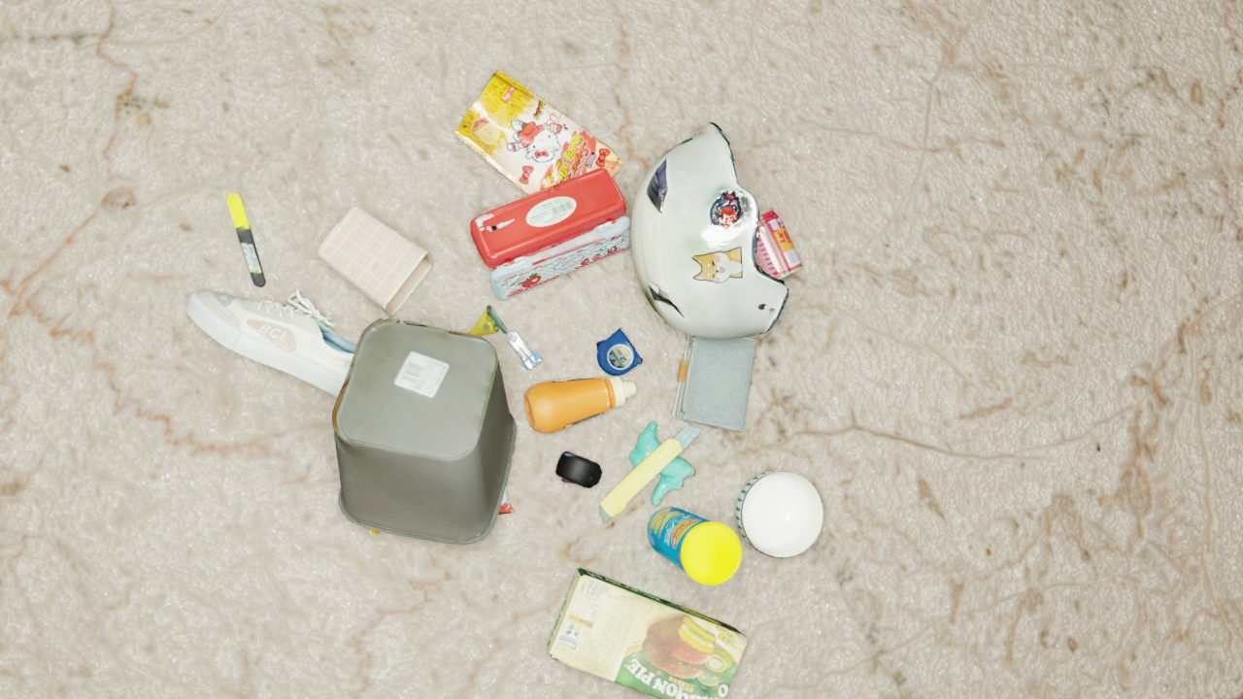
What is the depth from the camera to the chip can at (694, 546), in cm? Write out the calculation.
Edge pixels: (655, 511), (736, 572)
Physical span across the view ≈ 12.5 cm
Span in the image = √((736 - 655)² + (572 - 511)²) = 101 px
Focal length ≈ 890 px
Depth = focal length · physical span / span in the image = 890 · 12.5 / 101 = 110.1 cm
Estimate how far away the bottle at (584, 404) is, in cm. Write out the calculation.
Edge pixels: (526, 417), (633, 382)
Physical span across the view ≈ 14.9 cm
Span in the image = √((633 - 526)² + (417 - 382)²) = 113 px
Depth = focal length · physical span / span in the image = 890 · 14.9 / 113 = 117.4 cm
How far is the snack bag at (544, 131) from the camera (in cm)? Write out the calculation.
Edge pixels: (488, 81), (615, 174)
Physical span across the view ≈ 21.1 cm
Span in the image = √((615 - 488)² + (174 - 81)²) = 157 px
Depth = focal length · physical span / span in the image = 890 · 21.1 / 157 = 119.6 cm
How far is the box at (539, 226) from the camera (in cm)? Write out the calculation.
Edge pixels: (481, 259), (625, 202)
Physical span across the view ≈ 20.4 cm
Span in the image = √((625 - 481)² + (259 - 202)²) = 155 px
Depth = focal length · physical span / span in the image = 890 · 20.4 / 155 = 117.1 cm
